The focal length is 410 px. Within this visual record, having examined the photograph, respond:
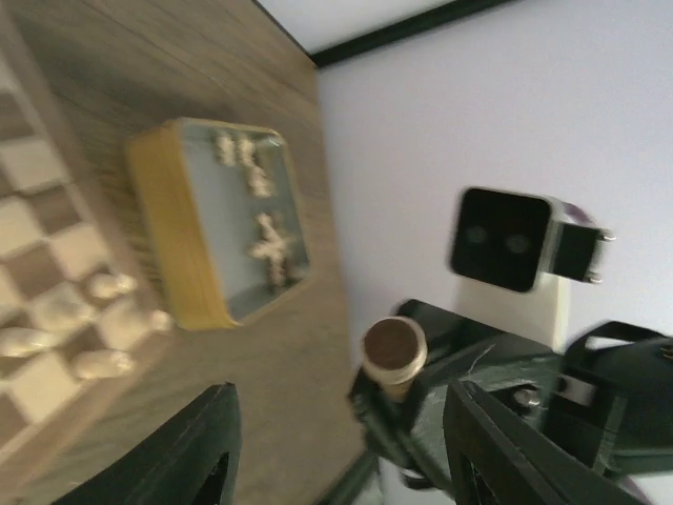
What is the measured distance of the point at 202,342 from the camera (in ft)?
1.301

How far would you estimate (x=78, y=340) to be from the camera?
26.1 centimetres

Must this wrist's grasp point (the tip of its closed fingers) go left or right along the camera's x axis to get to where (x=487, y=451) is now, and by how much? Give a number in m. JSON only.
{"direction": "right", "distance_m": 0.025}

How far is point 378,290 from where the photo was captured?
0.769 m

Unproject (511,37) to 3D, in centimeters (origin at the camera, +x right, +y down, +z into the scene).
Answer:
(29.2, -37.3, 69.6)

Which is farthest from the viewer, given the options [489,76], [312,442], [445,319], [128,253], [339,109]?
[339,109]

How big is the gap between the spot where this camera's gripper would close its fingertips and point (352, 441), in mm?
632

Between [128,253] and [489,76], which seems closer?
[128,253]

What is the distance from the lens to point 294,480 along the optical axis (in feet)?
1.649

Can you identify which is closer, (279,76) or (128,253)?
(128,253)

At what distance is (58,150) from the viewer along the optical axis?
26.7cm

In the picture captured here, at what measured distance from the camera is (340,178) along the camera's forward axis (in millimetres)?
806

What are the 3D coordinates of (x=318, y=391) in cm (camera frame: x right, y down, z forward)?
(-3.2, 19.4, 59.0)

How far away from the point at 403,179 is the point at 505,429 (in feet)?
2.358

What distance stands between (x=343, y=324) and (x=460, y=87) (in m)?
0.465

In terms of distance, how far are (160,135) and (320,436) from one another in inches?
17.40

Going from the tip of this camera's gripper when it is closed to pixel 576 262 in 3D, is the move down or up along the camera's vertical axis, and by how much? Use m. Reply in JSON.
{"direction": "up", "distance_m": 0.032}

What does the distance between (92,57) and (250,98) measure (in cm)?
23.4

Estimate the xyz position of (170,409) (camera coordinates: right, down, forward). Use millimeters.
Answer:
(-145, 131, 349)

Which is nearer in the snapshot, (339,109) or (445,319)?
(445,319)

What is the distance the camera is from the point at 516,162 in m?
0.689

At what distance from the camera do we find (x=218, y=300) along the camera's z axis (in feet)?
1.132

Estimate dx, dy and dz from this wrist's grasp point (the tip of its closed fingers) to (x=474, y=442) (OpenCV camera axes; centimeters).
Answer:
(2.5, 0.0, -1.8)

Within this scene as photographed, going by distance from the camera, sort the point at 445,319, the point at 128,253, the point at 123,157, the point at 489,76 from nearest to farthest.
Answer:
the point at 445,319, the point at 128,253, the point at 123,157, the point at 489,76

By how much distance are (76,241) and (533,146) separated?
0.665 metres

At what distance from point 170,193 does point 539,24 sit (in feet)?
2.203

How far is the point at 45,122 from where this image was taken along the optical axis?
263mm
